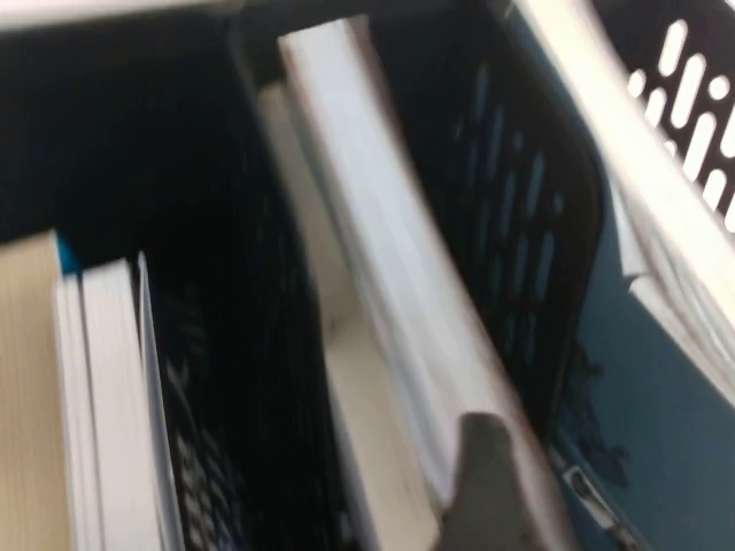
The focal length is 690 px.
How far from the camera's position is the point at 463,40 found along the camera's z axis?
266mm

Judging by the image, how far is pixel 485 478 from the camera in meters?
0.088

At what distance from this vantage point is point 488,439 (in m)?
0.099

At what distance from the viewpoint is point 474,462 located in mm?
92
